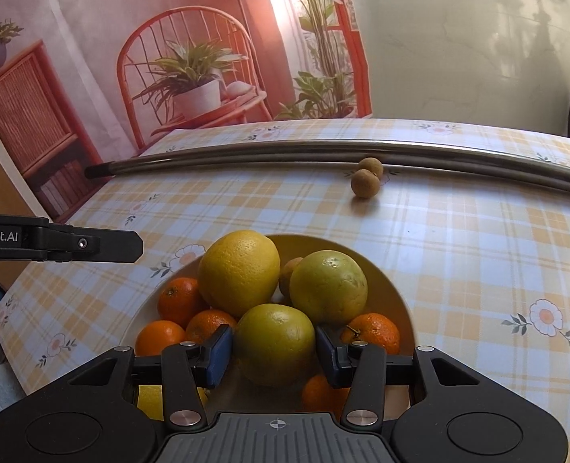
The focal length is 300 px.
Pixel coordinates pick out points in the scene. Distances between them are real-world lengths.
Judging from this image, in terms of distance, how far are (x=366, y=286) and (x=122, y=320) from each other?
21.1cm

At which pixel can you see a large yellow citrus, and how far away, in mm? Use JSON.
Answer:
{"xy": [240, 272], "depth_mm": 178}

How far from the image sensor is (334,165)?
1.124 ft

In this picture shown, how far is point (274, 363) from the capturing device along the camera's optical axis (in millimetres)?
116

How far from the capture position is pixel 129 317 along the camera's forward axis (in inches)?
9.29

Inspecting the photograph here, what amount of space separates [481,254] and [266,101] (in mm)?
843

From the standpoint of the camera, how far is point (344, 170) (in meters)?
0.330

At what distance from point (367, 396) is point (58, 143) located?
0.810 m

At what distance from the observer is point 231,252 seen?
18.5 cm

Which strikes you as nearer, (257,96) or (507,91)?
(257,96)

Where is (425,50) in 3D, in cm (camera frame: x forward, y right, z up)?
(99.9, 59.3, 78.0)

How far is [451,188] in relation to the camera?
265mm

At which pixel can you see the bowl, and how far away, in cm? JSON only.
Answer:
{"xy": [401, 300], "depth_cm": 15.9}

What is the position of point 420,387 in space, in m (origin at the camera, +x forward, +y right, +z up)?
(0.066, 0.037, -0.041)

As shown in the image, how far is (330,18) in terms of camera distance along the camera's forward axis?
867 millimetres

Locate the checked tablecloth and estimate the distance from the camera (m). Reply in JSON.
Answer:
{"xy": [489, 240], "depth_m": 0.206}

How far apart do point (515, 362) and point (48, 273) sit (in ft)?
1.732

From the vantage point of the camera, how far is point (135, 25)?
558 millimetres

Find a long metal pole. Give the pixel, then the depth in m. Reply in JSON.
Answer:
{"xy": [288, 149], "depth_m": 0.354}

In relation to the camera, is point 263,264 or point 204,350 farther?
point 263,264

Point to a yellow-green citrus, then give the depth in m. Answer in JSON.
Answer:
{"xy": [274, 348], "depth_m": 0.116}

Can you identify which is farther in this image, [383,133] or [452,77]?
[452,77]
